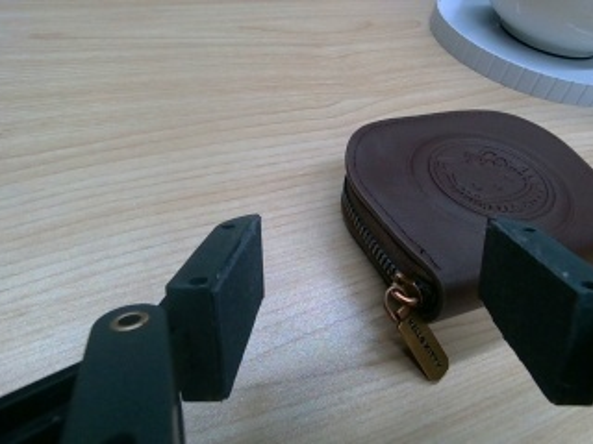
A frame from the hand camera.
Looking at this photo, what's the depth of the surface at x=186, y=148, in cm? 18.9
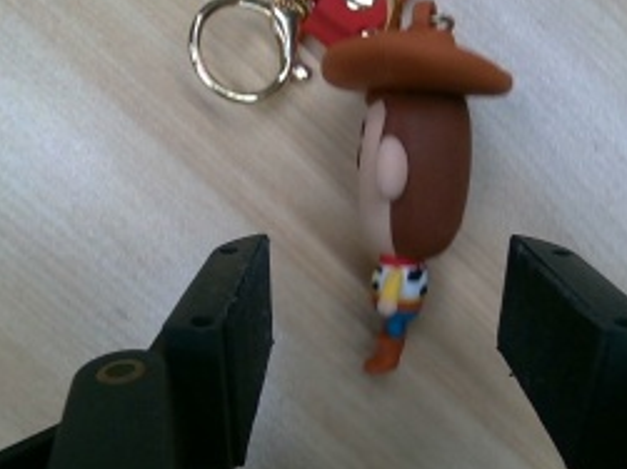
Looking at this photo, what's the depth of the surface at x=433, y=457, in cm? 13.2
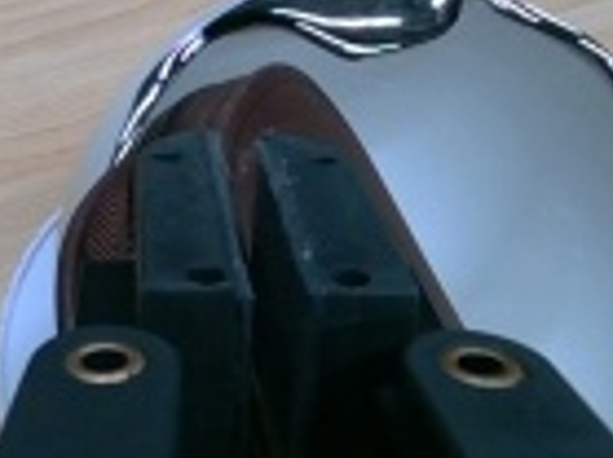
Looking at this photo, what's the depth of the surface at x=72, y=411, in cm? 6.5
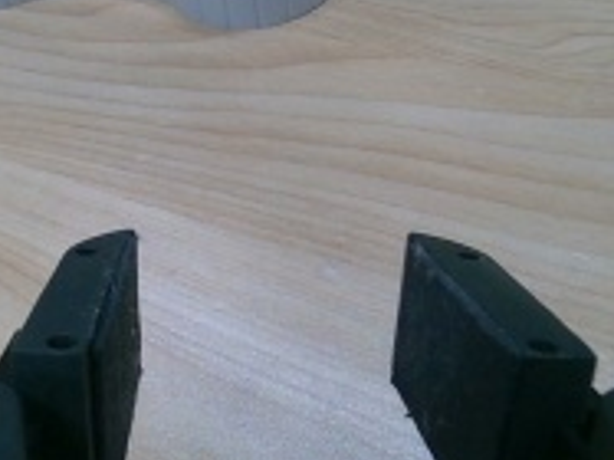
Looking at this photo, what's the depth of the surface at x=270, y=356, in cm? 15.2
